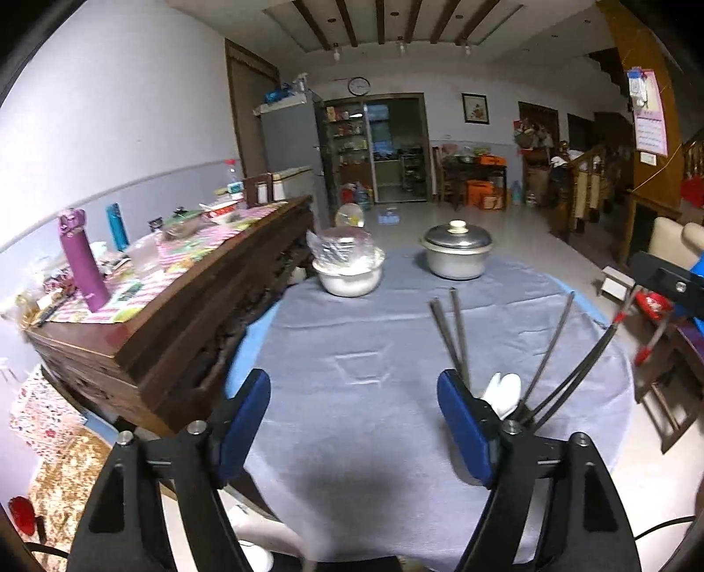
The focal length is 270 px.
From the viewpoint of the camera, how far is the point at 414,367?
447mm

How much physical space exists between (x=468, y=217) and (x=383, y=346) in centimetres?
355.4

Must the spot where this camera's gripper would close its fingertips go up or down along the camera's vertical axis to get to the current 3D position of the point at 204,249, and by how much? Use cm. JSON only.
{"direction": "up", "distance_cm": 15.3}

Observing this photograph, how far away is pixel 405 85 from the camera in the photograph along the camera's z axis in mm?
3456

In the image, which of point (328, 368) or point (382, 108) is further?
point (382, 108)

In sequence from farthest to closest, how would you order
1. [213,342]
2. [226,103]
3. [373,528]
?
[226,103]
[213,342]
[373,528]

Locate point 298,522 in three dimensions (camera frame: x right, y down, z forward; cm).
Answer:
(-7.4, 30.9, 27.8)

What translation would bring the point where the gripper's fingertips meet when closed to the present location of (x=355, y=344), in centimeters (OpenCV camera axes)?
(0.8, 4.8, 39.1)

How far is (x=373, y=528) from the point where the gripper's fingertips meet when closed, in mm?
246

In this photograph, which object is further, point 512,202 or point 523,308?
point 512,202

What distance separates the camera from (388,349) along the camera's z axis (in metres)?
0.497

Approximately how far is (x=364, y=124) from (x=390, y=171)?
1.070 meters

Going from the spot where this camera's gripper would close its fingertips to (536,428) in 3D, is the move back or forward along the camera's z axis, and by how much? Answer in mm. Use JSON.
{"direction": "forward", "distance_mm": 66}

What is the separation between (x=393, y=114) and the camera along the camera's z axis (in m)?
3.991

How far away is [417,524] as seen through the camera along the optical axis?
223 mm

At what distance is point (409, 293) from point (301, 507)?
529 mm

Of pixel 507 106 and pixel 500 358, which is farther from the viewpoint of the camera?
pixel 507 106

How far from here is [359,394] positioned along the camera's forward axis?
0.412 m

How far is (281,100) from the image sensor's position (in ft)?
7.721

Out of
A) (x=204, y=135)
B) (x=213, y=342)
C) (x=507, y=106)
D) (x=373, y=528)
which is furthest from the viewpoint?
(x=507, y=106)

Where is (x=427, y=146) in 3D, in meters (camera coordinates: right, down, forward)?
(1.337, -2.714, 4.042)

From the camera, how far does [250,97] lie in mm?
2256

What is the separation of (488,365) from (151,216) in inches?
69.18

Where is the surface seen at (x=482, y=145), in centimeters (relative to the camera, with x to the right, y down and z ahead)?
(234.4, -277.1, 380.3)

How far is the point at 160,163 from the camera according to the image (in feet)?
4.065

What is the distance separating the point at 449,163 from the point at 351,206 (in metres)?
2.273

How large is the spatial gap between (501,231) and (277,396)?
324.2 cm
